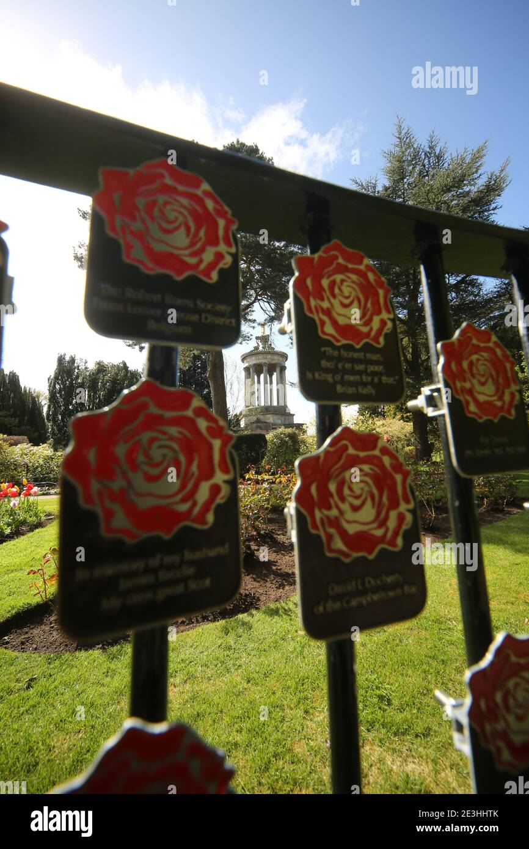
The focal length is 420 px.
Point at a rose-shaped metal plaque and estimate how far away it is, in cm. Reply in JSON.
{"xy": [148, 512], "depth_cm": 21.4}
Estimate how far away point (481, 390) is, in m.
0.317
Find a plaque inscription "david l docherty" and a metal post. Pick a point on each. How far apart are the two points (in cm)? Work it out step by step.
Plaque inscription "david l docherty": pixel (356, 537), depth ≈ 25.9 cm
Metal post: pixel (335, 648), depth ≈ 25.7 cm
Difference across the image ≈ 6.9 cm
Depth difference = 25.9 − 25.7 = 0.2 cm
Distance = √(difference across the image² + depth difference²) = √(6.9² + 0.2²) = 6.9 cm
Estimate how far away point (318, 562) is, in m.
0.250
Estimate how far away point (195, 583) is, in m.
0.223
